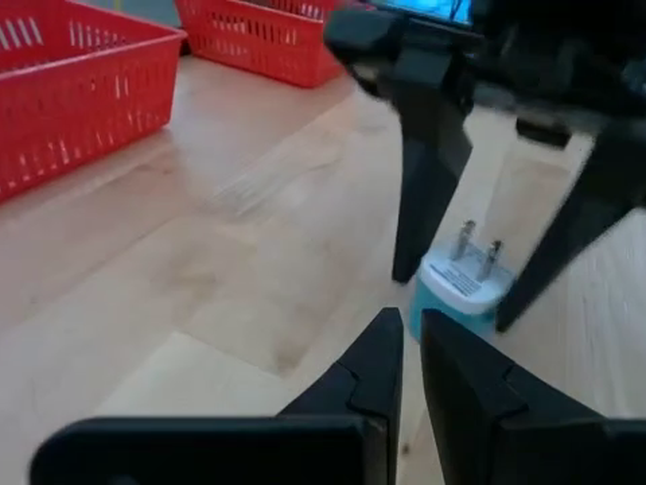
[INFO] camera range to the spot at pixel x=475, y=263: 15 centimetres
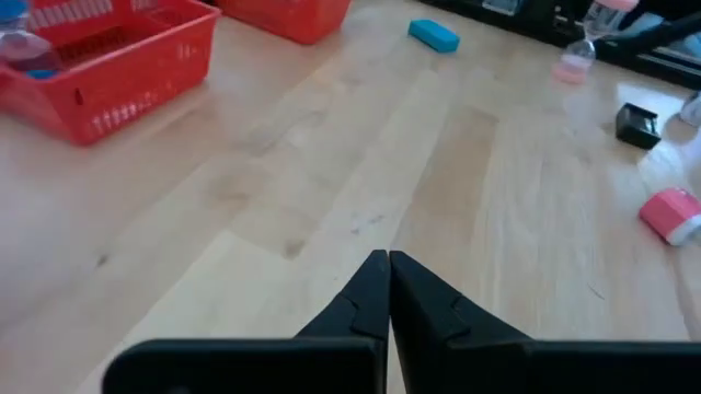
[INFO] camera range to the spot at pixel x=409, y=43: 45 centimetres
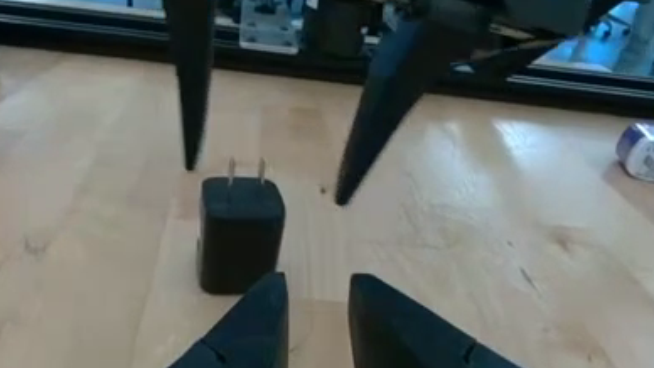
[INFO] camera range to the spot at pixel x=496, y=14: 19 centimetres
